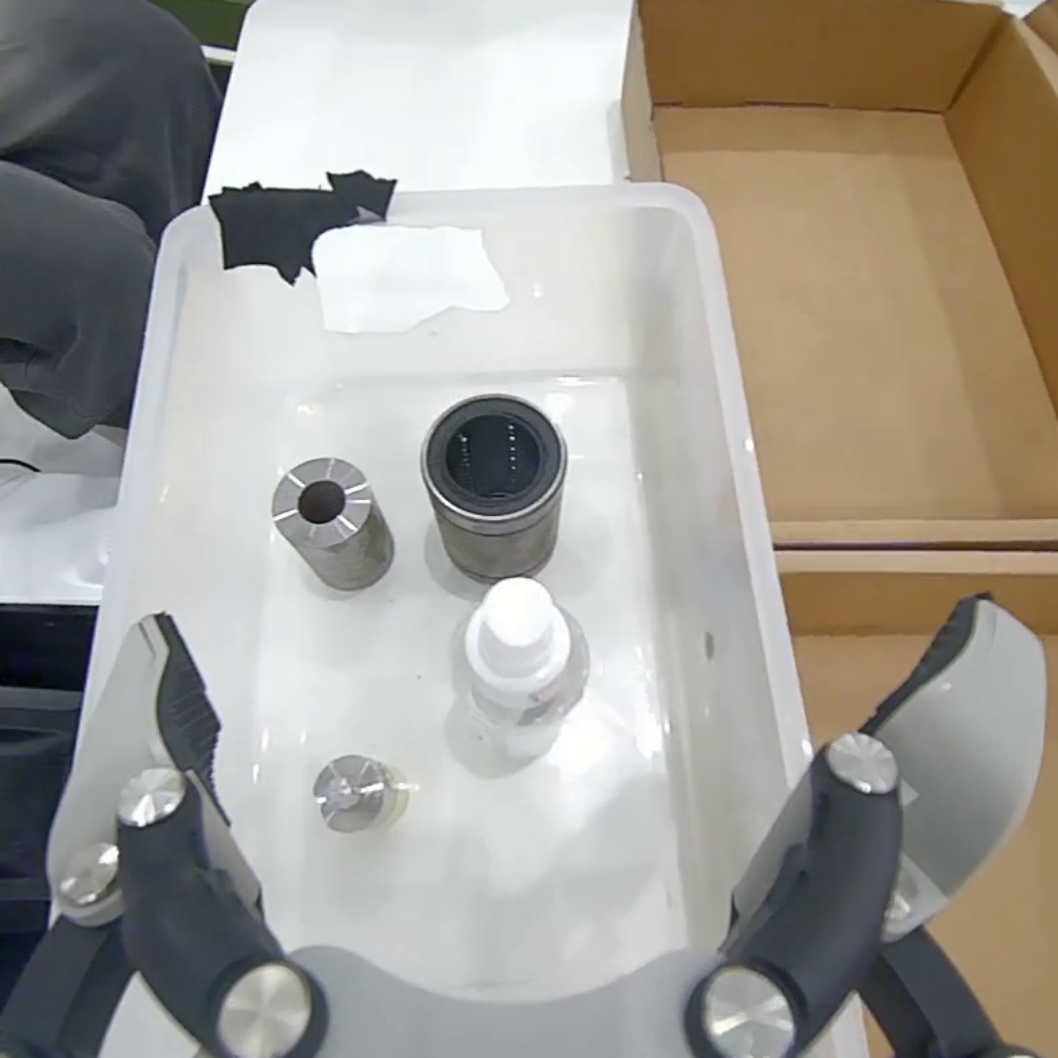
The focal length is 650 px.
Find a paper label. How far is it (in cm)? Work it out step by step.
Pixel: (411, 283)
Endpoints: (317, 287), (493, 265)
Size in the image = √((493 - 317)² + (287 - 265)²) = 177 px
Real size ≈ 7.3 cm
Depth = focal length × real size / size in the image = 650 × 7.3 / 177 = 26.8 cm
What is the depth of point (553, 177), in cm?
36.7
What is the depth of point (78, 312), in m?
0.47
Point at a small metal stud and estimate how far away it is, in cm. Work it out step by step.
Pixel: (355, 787)
Endpoints: (343, 756), (377, 825)
Size in the image = √((377 - 343)² + (825 - 756)²) = 77 px
Real size ≈ 2.7 cm
Depth = focal length × real size / size in the image = 650 × 2.7 / 77 = 22.8 cm
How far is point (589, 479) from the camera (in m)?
0.30
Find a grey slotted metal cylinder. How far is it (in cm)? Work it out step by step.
Pixel: (333, 524)
Endpoints: (300, 554), (373, 490)
Size in the image = √((373 - 300)² + (554 - 490)²) = 97 px
Real size ≈ 3.6 cm
Depth = focal length × real size / size in the image = 650 × 3.6 / 97 = 24.1 cm
